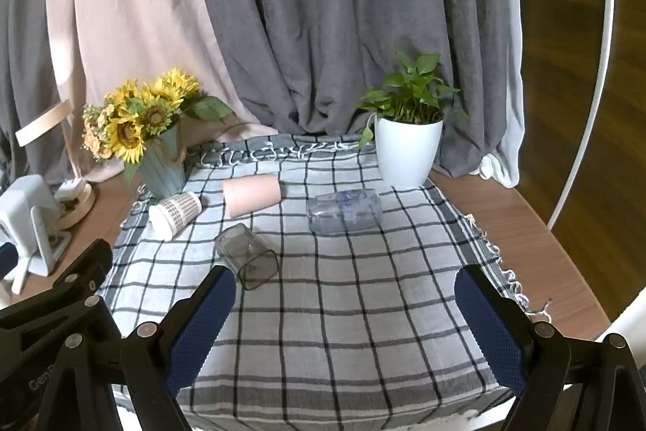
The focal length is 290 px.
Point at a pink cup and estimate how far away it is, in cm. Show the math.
Position in the image: (251, 193)
Edge pixels: (249, 176), (255, 211)
Span in pixels = √((255 − 249)² + (211 − 176)²) = 36 px
True span ≈ 6.7 cm
Depth = focal length × true span / span in pixels = 290 × 6.7 / 36 = 54.0 cm
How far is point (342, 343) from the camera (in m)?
0.340
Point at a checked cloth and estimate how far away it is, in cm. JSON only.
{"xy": [357, 340], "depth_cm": 34.3}
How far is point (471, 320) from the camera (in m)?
0.091
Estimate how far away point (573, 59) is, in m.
0.374
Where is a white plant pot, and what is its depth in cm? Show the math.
Position in the image: (407, 148)
Edge pixels: (376, 151), (435, 156)
Span in pixels = √((435 − 376)² + (156 − 151)²) = 59 px
True span ≈ 12.1 cm
Depth = focal length × true span / span in pixels = 290 × 12.1 / 59 = 59.5 cm
